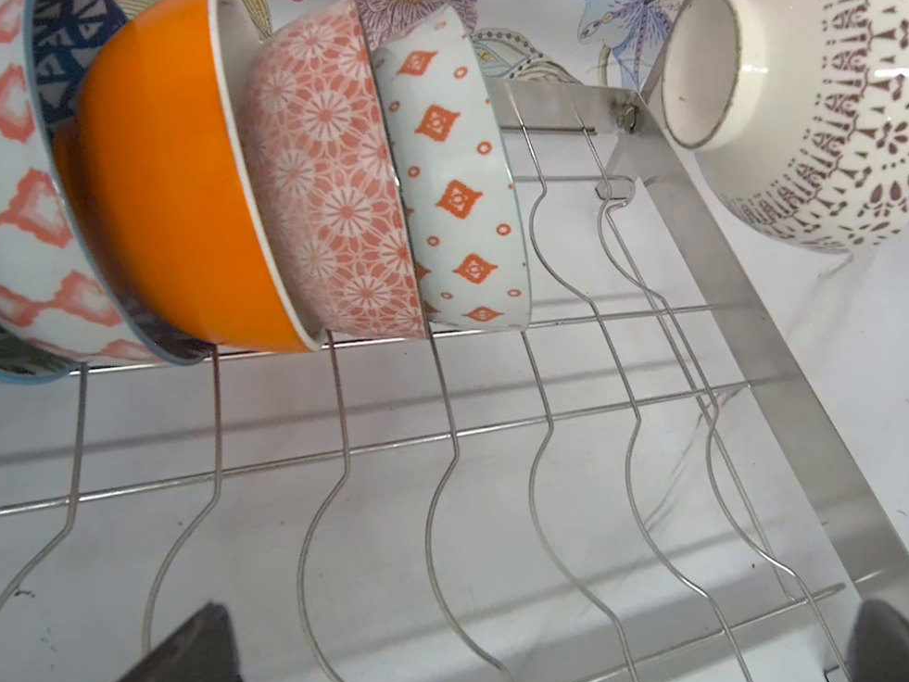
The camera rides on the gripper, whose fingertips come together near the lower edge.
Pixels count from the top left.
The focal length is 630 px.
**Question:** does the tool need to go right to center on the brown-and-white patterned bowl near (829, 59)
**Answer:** Yes.

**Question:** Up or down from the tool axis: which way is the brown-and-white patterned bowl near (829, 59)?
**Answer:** up

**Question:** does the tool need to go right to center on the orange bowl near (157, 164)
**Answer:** No.

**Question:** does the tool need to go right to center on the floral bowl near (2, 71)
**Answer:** No.

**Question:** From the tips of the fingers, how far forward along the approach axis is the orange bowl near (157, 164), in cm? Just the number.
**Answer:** 9.8

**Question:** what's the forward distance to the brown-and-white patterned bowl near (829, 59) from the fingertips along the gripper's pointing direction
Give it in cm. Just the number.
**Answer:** 11.9

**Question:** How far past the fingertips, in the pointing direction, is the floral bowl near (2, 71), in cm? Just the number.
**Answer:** 9.1

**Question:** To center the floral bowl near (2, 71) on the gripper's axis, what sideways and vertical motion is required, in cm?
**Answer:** left: 12.6, up: 6.4

